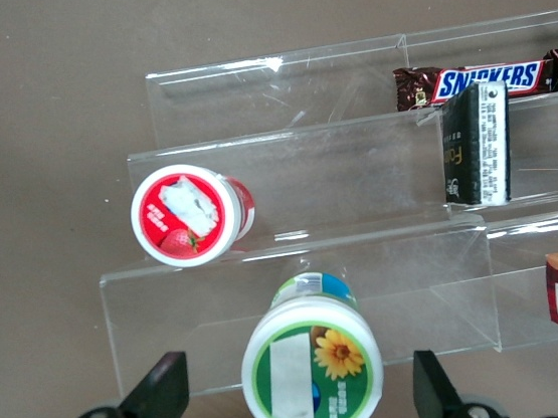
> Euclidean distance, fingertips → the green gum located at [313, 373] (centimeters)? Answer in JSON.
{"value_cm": 1.3}
